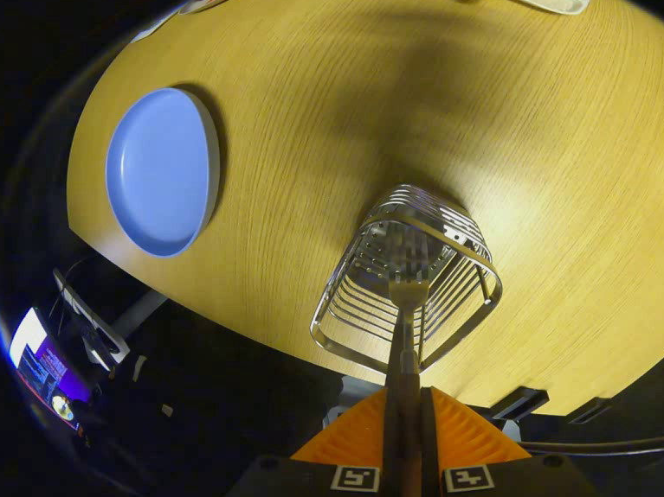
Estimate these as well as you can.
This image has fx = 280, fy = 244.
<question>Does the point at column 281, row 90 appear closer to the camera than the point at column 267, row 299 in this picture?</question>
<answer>yes</answer>
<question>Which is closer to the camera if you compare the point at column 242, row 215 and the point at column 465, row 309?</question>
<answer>the point at column 465, row 309</answer>
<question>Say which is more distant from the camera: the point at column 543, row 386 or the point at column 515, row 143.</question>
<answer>the point at column 543, row 386</answer>
